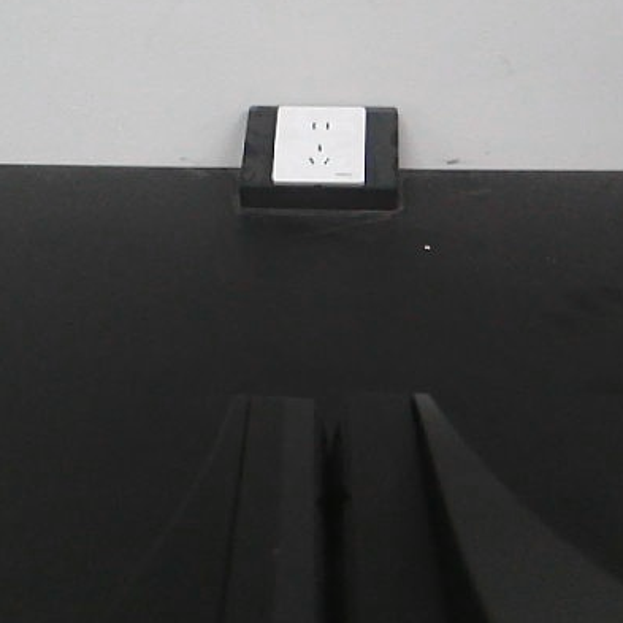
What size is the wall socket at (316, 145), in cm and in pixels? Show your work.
Physical size ~ 8.5 cm
Edge pixels: (275, 145), (365, 145)
Size in pixels = 365 - 275 = 90 px
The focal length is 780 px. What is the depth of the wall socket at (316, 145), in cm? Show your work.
Depth = focal length * physical size / size in pixels = 780 * 8.5 / 90 = 73.7 cm
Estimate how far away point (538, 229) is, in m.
0.701
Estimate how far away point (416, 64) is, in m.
0.753
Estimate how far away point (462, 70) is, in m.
0.753
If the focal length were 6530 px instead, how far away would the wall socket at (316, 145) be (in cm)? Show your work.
Depth = focal length * physical size / size in pixels = 6530 * 8.5 / 90 = 616.7 cm
